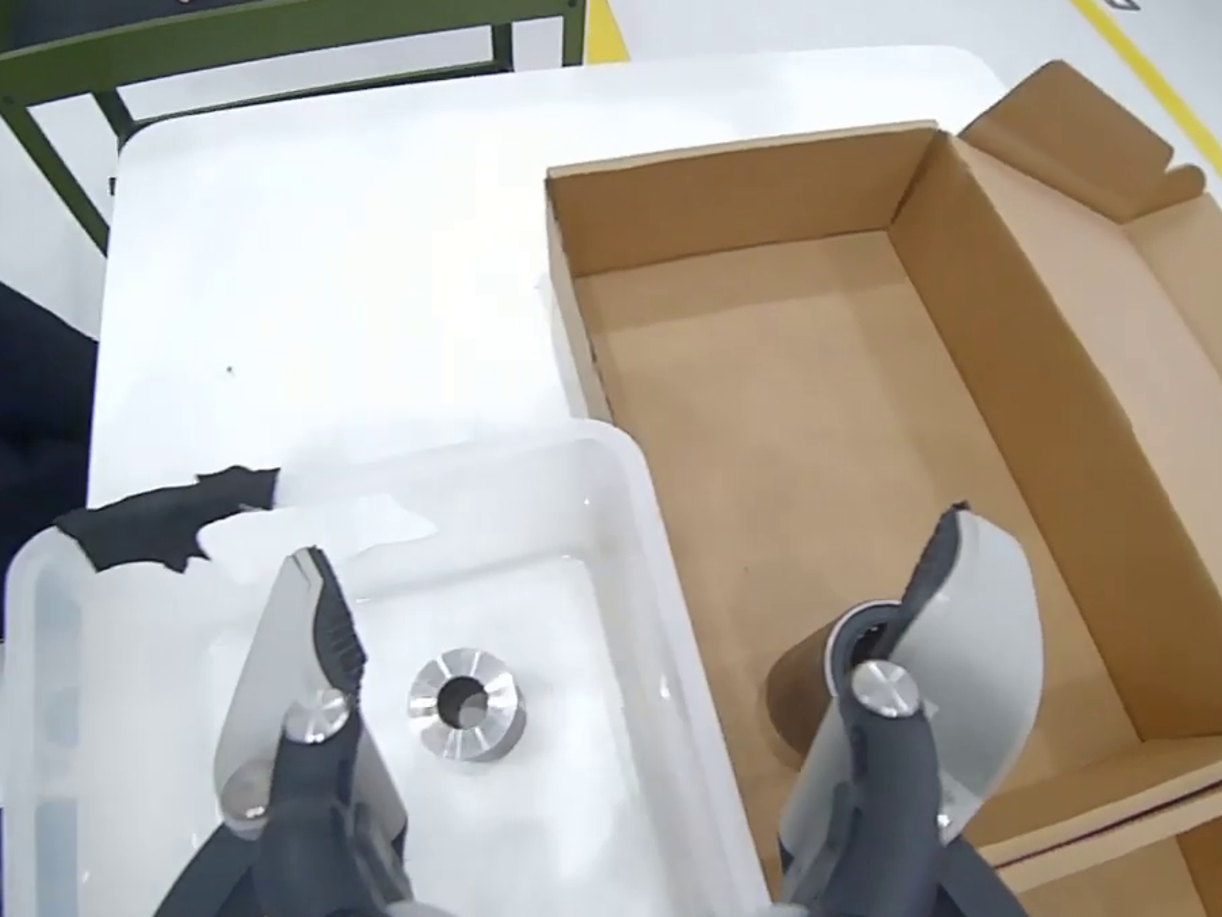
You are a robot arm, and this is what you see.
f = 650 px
Ignore everything else; how wide is the small metal bushing @ (465, 702)? Use a full sentence. -> The true width of the small metal bushing @ (465, 702) is 4.0 cm.
What is the depth value of the small metal bushing @ (465, 702)? Use a full sentence. -> In this image, the depth of the small metal bushing @ (465, 702) is roughly 23.4 cm.
